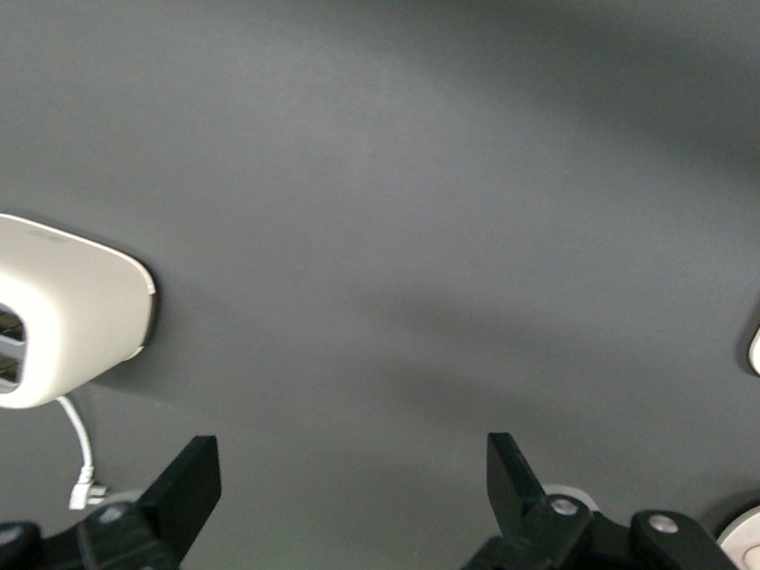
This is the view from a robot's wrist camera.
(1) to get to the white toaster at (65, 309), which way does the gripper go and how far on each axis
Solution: Looks like 274 millimetres left, 24 millimetres up and 245 millimetres forward.
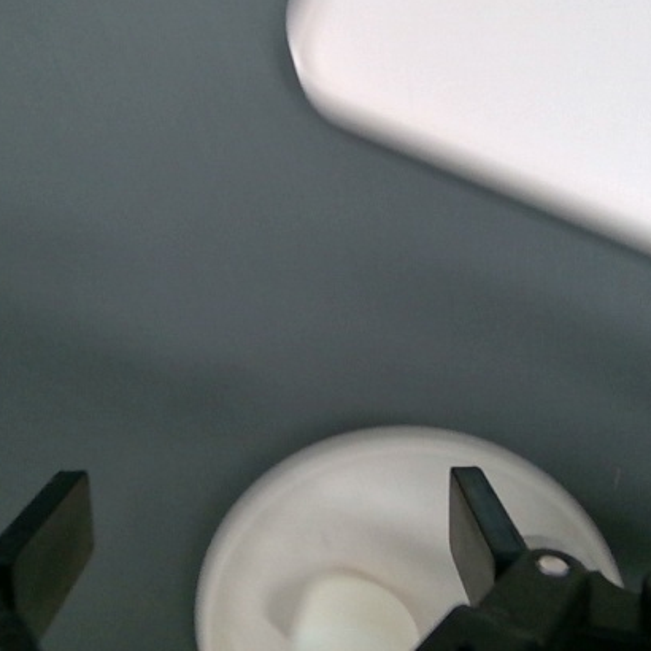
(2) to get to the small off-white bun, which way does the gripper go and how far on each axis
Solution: Looks like 28 millimetres right, 119 millimetres down and 131 millimetres forward.
